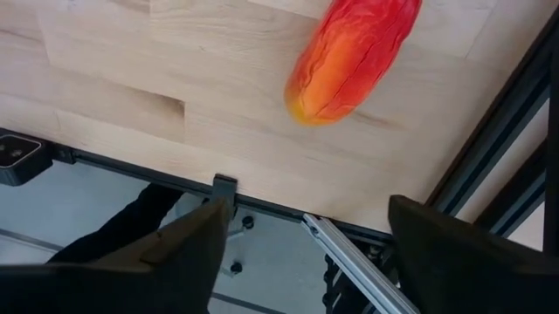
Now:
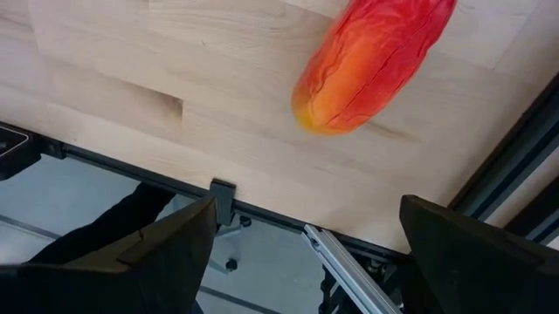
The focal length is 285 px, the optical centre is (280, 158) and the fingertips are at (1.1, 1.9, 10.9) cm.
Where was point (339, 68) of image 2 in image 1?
[324, 63]
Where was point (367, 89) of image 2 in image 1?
[350, 81]
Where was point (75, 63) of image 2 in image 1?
[83, 72]
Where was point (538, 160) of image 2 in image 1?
[511, 138]
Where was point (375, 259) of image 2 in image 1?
[373, 244]
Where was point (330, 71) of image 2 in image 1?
[316, 67]
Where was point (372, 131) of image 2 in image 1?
[359, 120]
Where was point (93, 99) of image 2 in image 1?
[101, 105]
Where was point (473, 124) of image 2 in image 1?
[453, 109]
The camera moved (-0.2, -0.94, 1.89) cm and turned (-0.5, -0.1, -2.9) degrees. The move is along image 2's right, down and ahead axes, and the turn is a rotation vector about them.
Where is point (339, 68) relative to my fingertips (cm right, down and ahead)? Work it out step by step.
In image 1: (324, 63)
Lens distortion: small
With the camera's turn undone = (324, 63) rotated by (0.5, 0.1, 2.9) degrees = (329, 63)
Shift in x = 329 - 339 = -10 px
Pixels from centre = 329 - 280 = 49 px
Depth = (focal length * move right - pixels from centre * move ahead) / shift = (285 * (-0.2) - 49 * 1.89) / (-10) = (-57 - 92.61) / (-10) = -149.61 / (-10) = 15.0 cm
Right of the camera = (x - centre x) * depth / focal length = (339 - 280) * 15.0 / 285 = 3.1 cm
Down from the camera = (y - centre y) * depth / focal length = (68 - 158) * 15.0 / 285 = -4.7 cm
From the fingertips = (right, down, depth) - fingertips = (3.1, -4.7, 15.0) - (1.1, 1.9, 10.9) = (2.0, -6.6, 4.1) cm
Would the fingertips close on that exact spot? no
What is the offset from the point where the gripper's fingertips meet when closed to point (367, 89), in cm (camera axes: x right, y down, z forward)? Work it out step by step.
In image 1: (350, 81)
Lens distortion: small
With the camera's turn undone = (350, 81) rotated by (0.5, 0.1, 2.9) degrees = (355, 82)
Shift in x = 355 - 367 = -12 px
Pixels from centre = 355 - 280 = 75 px
Depth = (focal length * move right - pixels from centre * move ahead) / shift = (285 * (-0.2) - 75 * 1.89) / (-12) = (-57 - 141.75) / (-12) = -198.75 / (-12) = 16.6 cm
Right of the camera = (x - centre x) * depth / focal length = (367 - 280) * 16.6 / 285 = 5.1 cm
Down from the camera = (y - centre y) * depth / focal length = (89 - 158) * 16.6 / 285 = -4.0 cm
From the fingertips = (right, down, depth) - fingertips = (5.1, -4.0, 16.6) - (1.1, 1.9, 10.9) = (4.0, -5.9, 5.7) cm
Would the fingertips close on that exact spot? no
